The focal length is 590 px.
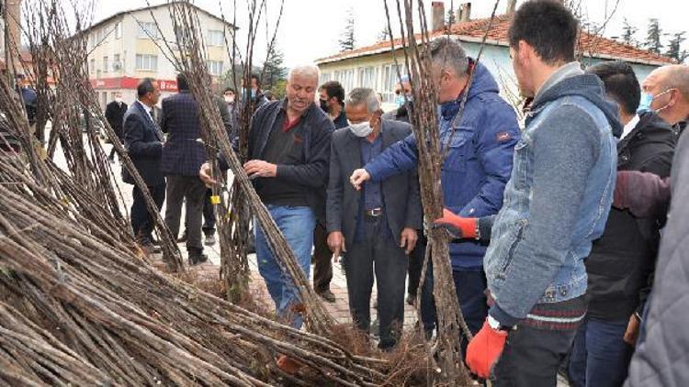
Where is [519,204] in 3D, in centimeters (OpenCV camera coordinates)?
(54, 3, 182)

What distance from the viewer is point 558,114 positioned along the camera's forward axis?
5.58 ft

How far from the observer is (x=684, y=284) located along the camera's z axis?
76 cm

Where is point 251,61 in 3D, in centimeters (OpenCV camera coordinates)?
(-46, -66, 295)

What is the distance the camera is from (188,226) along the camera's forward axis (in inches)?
223

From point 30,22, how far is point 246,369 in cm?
262

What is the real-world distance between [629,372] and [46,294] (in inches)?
55.6

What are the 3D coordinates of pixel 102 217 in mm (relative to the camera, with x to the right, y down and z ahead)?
(-1080, 109, 2645)

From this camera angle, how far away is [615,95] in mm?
2771

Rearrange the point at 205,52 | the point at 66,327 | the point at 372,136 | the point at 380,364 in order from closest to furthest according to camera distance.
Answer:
1. the point at 66,327
2. the point at 380,364
3. the point at 205,52
4. the point at 372,136

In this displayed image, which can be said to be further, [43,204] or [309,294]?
[309,294]

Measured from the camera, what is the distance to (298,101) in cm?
349

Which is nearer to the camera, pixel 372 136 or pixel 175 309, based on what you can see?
pixel 175 309

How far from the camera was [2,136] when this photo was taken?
2.31 m

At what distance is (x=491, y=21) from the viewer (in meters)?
1.99

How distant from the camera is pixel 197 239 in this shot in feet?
18.6

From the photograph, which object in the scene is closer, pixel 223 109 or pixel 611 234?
pixel 611 234

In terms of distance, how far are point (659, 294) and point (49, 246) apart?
1553mm

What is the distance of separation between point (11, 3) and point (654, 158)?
389cm

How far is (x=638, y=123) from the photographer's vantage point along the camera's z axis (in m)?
2.62

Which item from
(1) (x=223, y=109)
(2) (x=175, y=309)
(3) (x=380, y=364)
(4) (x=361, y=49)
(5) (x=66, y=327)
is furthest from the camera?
(4) (x=361, y=49)

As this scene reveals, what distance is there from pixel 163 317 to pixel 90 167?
185 centimetres

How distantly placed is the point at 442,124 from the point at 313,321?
3.71 ft
